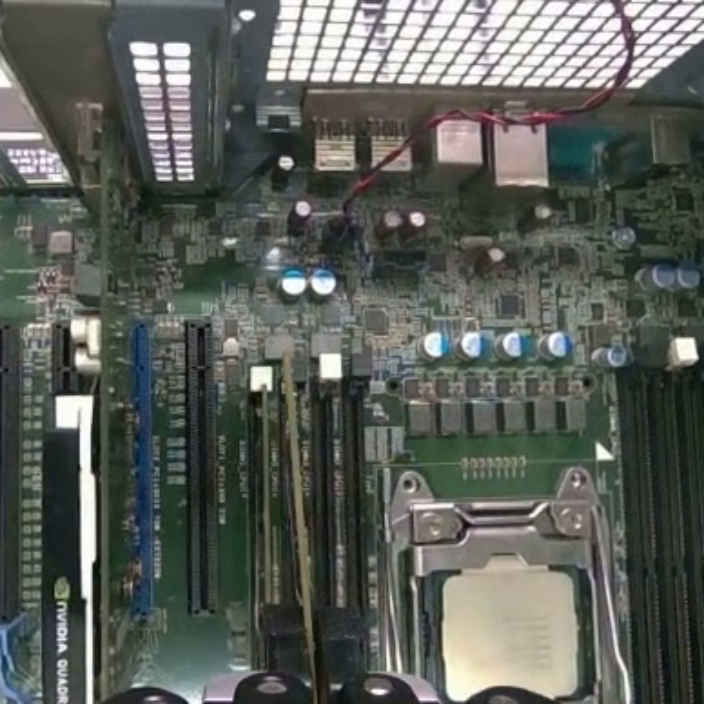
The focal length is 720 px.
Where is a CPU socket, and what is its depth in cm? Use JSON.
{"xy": [507, 616], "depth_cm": 22.5}
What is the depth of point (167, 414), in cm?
22.9
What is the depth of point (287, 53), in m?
0.186
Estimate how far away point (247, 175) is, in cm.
23.7
